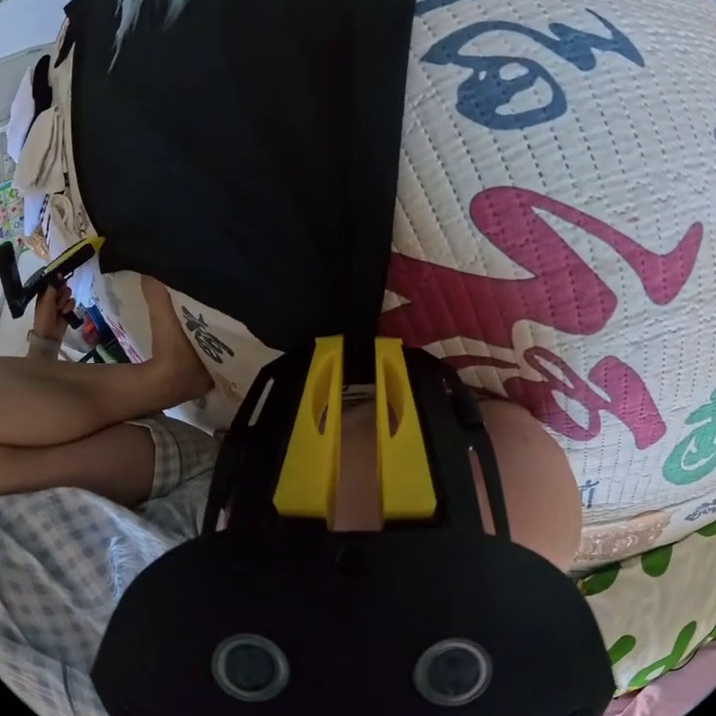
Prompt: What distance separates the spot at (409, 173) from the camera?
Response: 11.9 cm

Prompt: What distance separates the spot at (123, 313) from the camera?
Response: 43.2 cm

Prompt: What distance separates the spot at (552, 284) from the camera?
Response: 11.8 cm

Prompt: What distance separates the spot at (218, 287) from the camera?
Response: 22.0 cm

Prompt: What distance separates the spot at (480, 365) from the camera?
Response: 16.5 cm

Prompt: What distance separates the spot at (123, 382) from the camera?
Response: 30.3 cm

